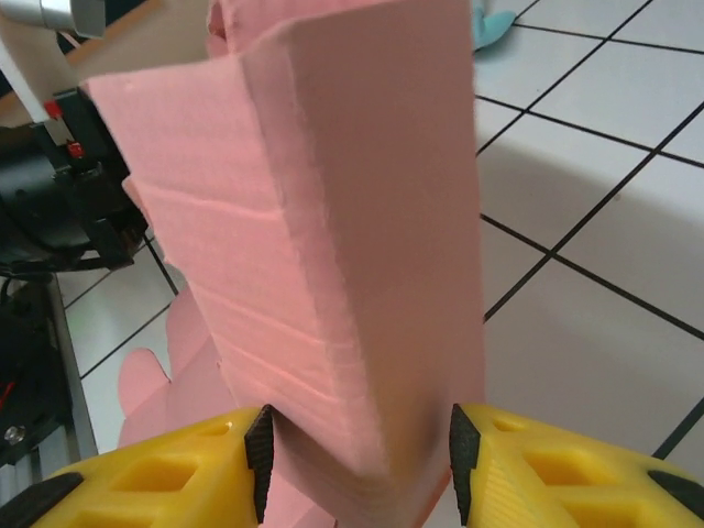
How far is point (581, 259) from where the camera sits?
0.816 ft

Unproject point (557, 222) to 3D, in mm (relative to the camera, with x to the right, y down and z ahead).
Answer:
(128, -29, 269)

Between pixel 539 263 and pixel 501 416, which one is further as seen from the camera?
pixel 539 263

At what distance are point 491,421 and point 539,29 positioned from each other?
16.87 inches

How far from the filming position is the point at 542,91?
1.131ft

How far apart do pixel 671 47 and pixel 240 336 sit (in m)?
0.394

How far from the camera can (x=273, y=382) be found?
87mm

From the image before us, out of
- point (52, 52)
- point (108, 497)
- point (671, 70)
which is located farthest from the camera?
point (671, 70)

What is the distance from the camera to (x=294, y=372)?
3.12 inches

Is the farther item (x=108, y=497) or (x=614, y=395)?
(x=614, y=395)

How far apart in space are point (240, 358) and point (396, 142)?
0.181 feet

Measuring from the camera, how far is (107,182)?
15.9cm

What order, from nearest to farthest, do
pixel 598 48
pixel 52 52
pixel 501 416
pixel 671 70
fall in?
1. pixel 501 416
2. pixel 52 52
3. pixel 671 70
4. pixel 598 48

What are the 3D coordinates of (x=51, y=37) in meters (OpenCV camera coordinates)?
(-0.118, -0.090, 0.169)

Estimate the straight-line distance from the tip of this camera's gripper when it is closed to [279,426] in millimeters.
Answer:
19

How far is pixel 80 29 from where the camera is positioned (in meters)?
0.165

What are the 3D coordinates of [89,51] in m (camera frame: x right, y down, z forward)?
(-0.330, -0.274, 0.541)

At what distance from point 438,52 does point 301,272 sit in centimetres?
3.9

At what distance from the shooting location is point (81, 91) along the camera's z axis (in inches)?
6.02

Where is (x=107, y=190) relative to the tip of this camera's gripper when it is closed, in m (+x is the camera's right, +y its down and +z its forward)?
(-0.093, -0.063, 0.067)

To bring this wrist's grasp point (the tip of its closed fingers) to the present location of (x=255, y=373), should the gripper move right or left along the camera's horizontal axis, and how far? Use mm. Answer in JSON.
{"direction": "left", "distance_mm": 22}

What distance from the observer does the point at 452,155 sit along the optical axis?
0.075 meters

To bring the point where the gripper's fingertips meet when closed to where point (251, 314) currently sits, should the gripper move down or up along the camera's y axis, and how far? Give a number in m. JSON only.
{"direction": "up", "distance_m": 0.026}

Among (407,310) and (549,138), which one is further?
(549,138)

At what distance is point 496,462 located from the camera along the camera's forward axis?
66 millimetres

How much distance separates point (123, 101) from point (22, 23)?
0.483 feet
